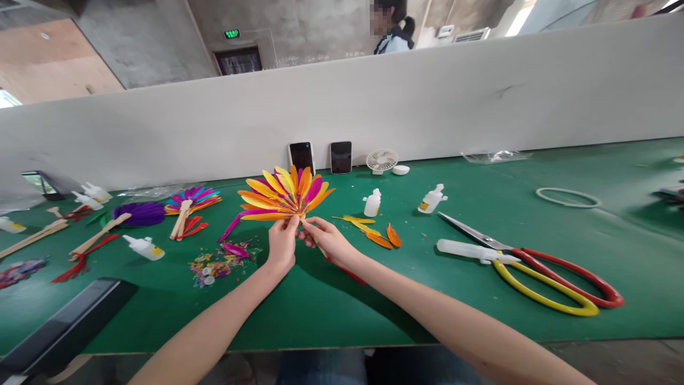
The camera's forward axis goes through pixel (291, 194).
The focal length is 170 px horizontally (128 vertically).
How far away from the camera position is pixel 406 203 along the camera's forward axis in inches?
17.92

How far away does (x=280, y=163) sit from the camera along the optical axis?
0.654 metres

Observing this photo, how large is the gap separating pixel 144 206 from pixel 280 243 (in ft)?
1.855

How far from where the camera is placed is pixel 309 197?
1.101 feet

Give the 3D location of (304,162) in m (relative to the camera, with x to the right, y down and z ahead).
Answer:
(0.070, -0.225, 0.914)

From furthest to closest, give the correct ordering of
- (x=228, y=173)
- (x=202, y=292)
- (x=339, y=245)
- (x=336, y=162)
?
1. (x=336, y=162)
2. (x=228, y=173)
3. (x=202, y=292)
4. (x=339, y=245)

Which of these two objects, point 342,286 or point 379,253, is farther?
point 379,253

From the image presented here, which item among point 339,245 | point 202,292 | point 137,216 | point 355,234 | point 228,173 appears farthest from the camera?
point 228,173

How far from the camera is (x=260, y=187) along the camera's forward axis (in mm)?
329

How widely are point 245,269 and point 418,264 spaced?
319 mm

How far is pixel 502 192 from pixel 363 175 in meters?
0.381

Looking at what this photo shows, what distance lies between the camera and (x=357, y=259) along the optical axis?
0.253 m

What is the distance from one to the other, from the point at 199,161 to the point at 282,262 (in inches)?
23.04

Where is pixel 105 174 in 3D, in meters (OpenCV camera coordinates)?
(-0.719, -0.105, 0.666)

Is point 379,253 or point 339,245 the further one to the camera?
point 379,253

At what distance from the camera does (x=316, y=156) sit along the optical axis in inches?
24.35

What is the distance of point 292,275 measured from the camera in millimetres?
307

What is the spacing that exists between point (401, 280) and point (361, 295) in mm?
77

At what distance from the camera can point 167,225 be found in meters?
0.515

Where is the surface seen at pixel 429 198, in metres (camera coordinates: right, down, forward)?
(0.311, 0.011, 0.389)

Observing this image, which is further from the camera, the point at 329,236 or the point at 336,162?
the point at 336,162

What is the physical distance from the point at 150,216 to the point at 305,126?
616 millimetres

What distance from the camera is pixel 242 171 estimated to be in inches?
26.79
